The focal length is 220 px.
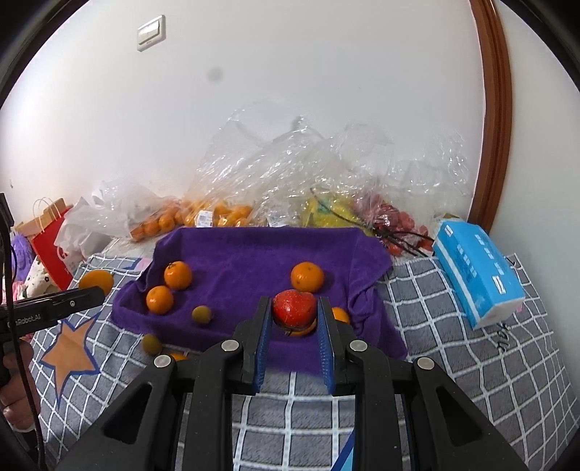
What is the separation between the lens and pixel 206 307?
0.836 feet

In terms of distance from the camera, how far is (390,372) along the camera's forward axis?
2.59 inches

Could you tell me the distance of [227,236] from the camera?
0.374 meters

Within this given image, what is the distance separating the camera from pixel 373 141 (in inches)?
10.70

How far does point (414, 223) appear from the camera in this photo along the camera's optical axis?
0.356 m

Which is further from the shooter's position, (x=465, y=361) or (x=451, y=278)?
(x=451, y=278)

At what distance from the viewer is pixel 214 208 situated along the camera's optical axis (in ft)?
1.415

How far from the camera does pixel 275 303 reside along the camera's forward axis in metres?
0.114

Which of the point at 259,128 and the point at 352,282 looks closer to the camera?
the point at 352,282

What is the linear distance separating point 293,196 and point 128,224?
326 millimetres

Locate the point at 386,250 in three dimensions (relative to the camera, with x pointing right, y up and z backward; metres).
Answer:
(0.136, -0.006, -0.312)

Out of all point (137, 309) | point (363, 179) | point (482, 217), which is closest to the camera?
point (137, 309)

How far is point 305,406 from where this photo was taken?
6.66 inches

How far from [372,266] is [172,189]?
503mm

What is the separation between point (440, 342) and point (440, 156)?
0.329m

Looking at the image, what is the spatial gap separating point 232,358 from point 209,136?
0.481 m

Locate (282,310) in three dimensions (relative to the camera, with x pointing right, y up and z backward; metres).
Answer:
(-0.006, -0.032, -0.109)

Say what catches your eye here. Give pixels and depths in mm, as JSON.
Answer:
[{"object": "shiny red tomato-like fruit", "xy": [293, 307], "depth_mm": 108}, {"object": "light blue tissue pack", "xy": [479, 268], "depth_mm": 204}]
